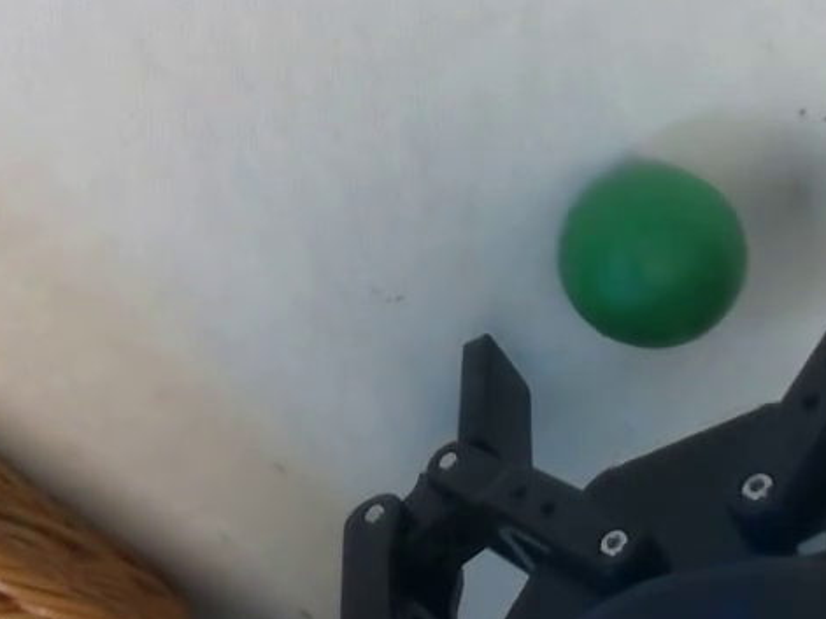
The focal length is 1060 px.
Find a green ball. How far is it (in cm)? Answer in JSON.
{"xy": [651, 244], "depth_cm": 23.5}
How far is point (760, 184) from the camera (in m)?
0.266
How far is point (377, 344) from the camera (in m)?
0.294
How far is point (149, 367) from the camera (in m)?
0.296
